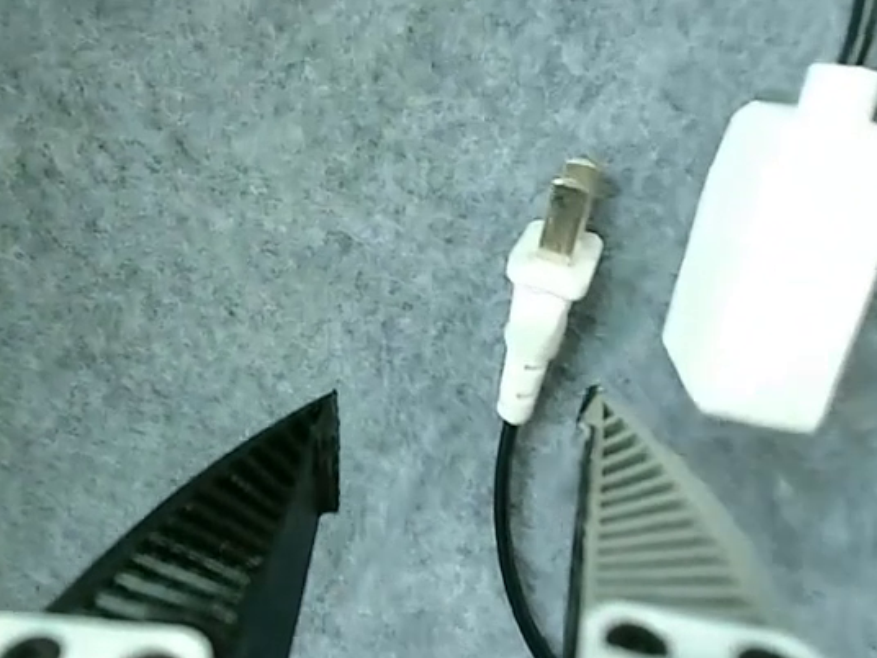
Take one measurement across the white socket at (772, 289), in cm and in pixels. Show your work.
Real size ≈ 5.6 cm
Opposite edges: (730, 417), (847, 66)
Apparent size = √((847 - 730)² + (417 - 66)²) = 370 px
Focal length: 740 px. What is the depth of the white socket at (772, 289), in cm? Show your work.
Depth = focal length × real size / apparent size = 740 × 5.6 / 370 = 11.2 cm
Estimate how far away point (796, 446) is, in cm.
14.9
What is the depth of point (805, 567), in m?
0.157
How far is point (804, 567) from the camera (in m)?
0.157
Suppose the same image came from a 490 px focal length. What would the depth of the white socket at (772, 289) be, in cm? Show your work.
Depth = focal length × real size / apparent size = 490 × 5.6 / 370 = 7.4 cm
